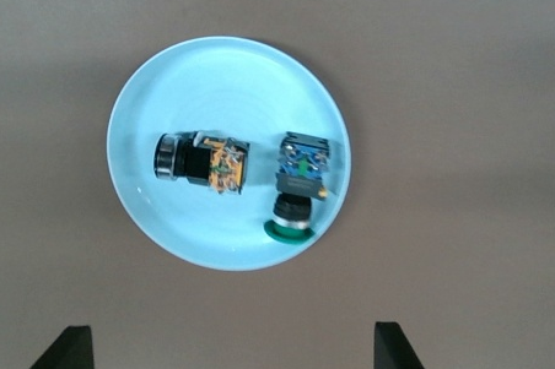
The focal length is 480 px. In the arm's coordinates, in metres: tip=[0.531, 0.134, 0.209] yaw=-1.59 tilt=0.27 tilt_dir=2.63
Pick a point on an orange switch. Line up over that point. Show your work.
Orange switch: pixel (200, 162)
Where the gripper would land: (285, 156)
Gap right in the picture ≈ -0.062 m
Gap up in the picture ≈ -0.005 m
Picture right, in the arm's axes = (cos(yaw), sin(yaw)) = (cos(-1.59), sin(-1.59)) = (-0.019, -1.000)
Picture up, in the arm's axes = (-sin(yaw), cos(yaw)) = (1.000, -0.019)
Move = gap right × picture right + gap up × picture up = -0.062 × (-0.019, -1.000) + (-0.005) × (1.000, -0.019) = (-0.004, 0.062) m
Goal = tip + move = (0.531, 0.134) + (-0.004, 0.062) = (0.527, 0.196) m
Length of the move = √((-0.004)² + 0.062²) = 0.062 m
Lined up already (within 0.02 m)? 0.062 ≥ 0.02, so no
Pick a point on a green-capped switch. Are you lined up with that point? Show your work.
Green-capped switch: pixel (298, 185)
Where the gripper would land: (285, 156)
Gap right in the picture ≈ 0.009 m
Gap up in the picture ≈ -0.022 m
Picture right, in the arm's axes = (cos(yaw), sin(yaw)) = (cos(-1.59), sin(-1.59)) = (-0.019, -1.000)
Picture up, in the arm's axes = (-sin(yaw), cos(yaw)) = (1.000, -0.019)
Move = gap right × picture right + gap up × picture up = 0.009 × (-0.019, -1.000) + (-0.022) × (1.000, -0.019) = (-0.022, -0.009) m
Goal = tip + move = (0.531, 0.134) + (-0.022, -0.009) = (0.509, 0.125) m
Length of the move = √((-0.022)² + (-0.009)²) = 0.024 m
Lined up (within 0.02 m)? 0.024 ≥ 0.02, so no
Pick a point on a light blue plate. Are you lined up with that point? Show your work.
Light blue plate: pixel (226, 75)
Where the gripper would land: (285, 156)
Gap right in the picture ≈ -0.046 m
Gap up in the picture ≈ 0.054 m
Picture right, in the arm's axes = (cos(yaw), sin(yaw)) = (cos(-1.59), sin(-1.59)) = (-0.019, -1.000)
Picture up, in the arm's axes = (-sin(yaw), cos(yaw)) = (1.000, -0.019)
Move = gap right × picture right + gap up × picture up = -0.046 × (-0.019, -1.000) + 0.054 × (1.000, -0.019) = (0.055, 0.045) m
Goal = tip + move = (0.531, 0.134) + (0.055, 0.045) = (0.586, 0.179) m
Length of the move = √(0.055² + 0.045²) = 0.071 m
Lined up (within 0.02 m)? 0.071 ≥ 0.02, so no
